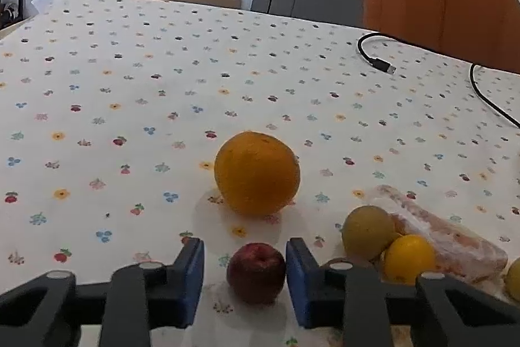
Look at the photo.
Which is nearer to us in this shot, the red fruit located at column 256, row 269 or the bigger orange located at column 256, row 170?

The red fruit is nearer.

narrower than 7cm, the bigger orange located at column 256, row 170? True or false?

true

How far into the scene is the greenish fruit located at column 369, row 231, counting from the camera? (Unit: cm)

Somewhere near 18.7cm.

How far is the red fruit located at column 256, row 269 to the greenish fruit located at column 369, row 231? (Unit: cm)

Just about 6.2cm.

